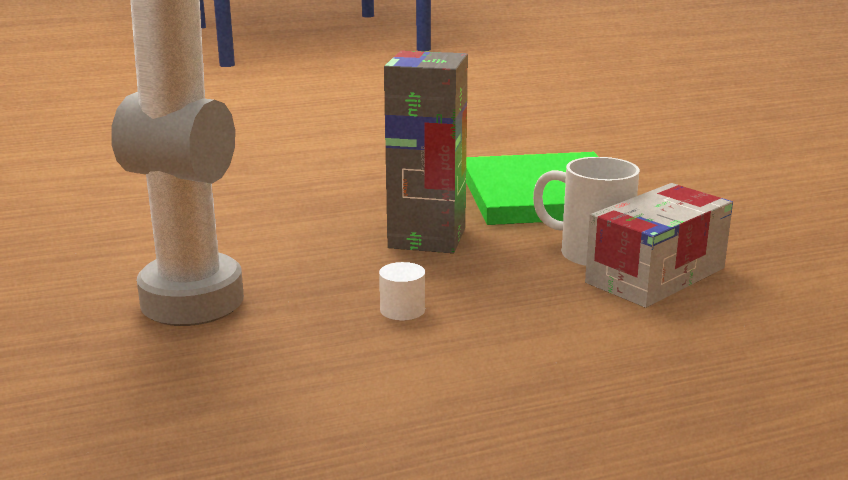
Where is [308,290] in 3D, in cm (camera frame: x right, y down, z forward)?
(-10.9, 4.8, 91.6)

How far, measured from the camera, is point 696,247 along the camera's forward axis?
908mm

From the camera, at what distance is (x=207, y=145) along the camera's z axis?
807mm

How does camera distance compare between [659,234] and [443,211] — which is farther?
[443,211]

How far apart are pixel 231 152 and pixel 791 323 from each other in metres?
0.513

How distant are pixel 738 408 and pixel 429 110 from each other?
40.0cm

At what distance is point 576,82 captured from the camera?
1.644 metres

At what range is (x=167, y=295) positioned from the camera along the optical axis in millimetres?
837

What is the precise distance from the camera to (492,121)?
1.431m

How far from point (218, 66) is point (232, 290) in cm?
99.0

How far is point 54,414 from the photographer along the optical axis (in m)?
0.725

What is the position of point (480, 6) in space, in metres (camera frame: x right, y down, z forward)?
(0.136, -0.560, 2.328)

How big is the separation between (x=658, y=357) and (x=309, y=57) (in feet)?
3.908

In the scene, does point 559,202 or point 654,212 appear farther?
point 559,202

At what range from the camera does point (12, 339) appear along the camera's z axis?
83.1 cm

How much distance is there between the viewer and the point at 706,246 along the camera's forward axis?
92.0cm

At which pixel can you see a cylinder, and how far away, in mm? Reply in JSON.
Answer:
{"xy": [402, 291], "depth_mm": 849}

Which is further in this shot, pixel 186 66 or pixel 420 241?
pixel 420 241
